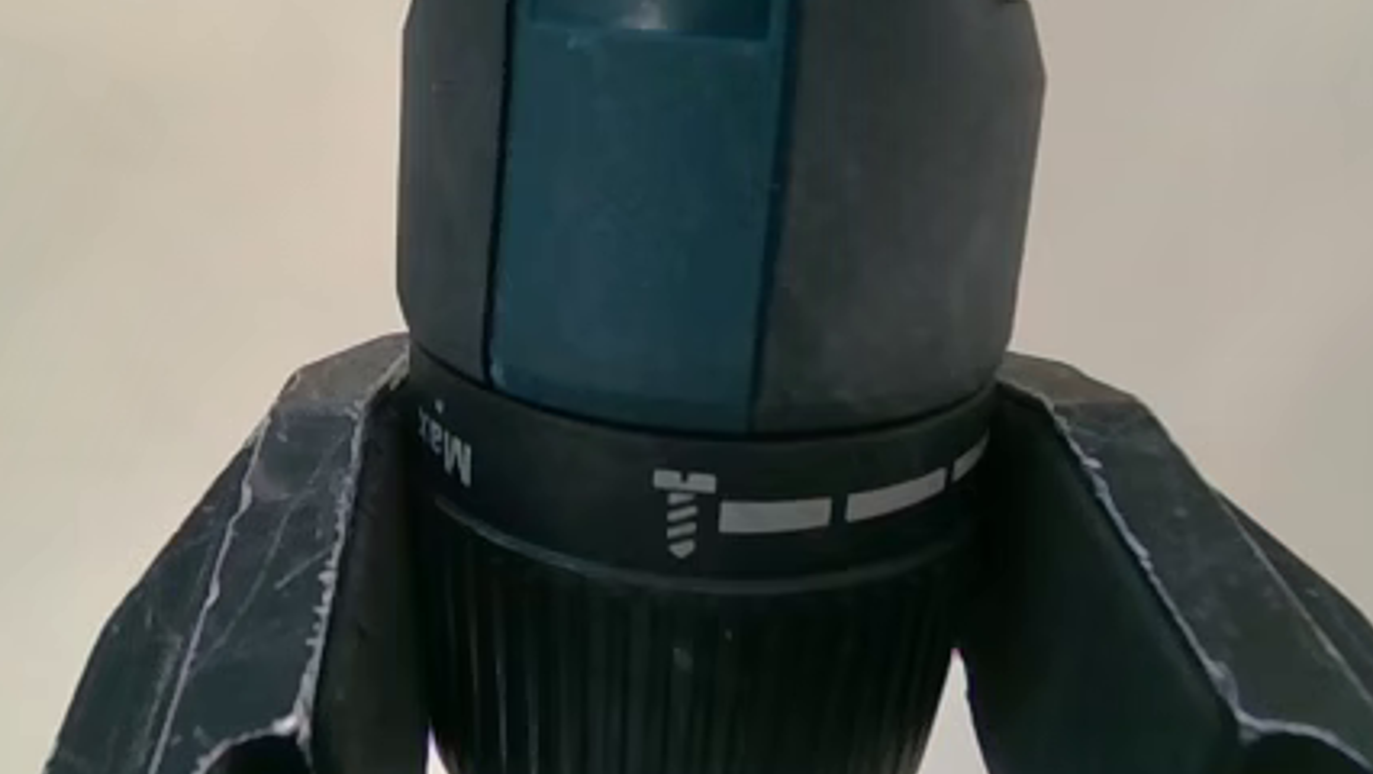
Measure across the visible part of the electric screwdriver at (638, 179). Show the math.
Physical size: about 3.6 cm
Edges: (402, 166), (1026, 202)
Size in pixels = sqrt((1026 - 402)^2 + (202 - 166)^2) = 625 px
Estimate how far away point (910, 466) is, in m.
0.072
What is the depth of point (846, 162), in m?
0.065
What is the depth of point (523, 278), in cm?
6.9
